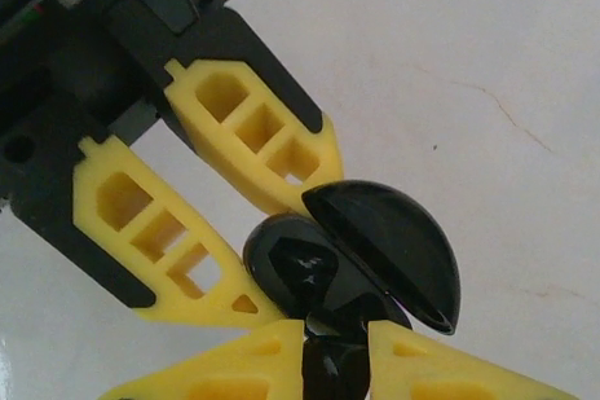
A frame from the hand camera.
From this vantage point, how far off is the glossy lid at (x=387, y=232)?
About 4.4 in

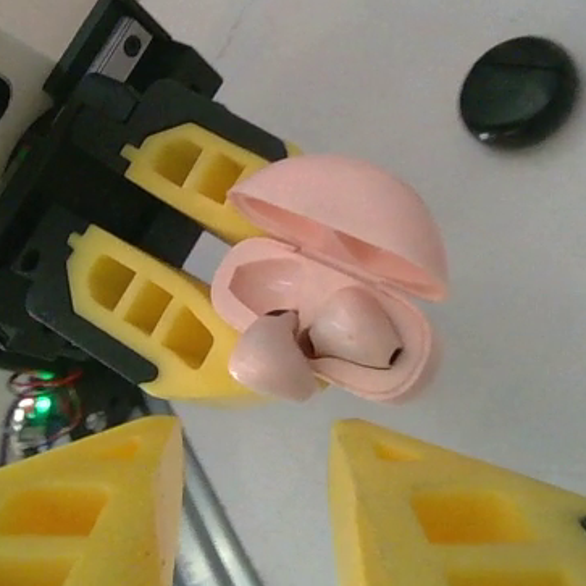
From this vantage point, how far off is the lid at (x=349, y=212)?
About 4.4 in

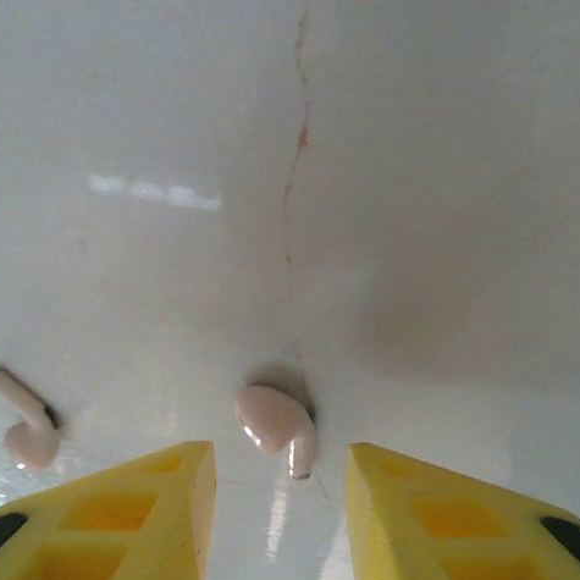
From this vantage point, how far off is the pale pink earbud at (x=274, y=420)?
About 4.3 in

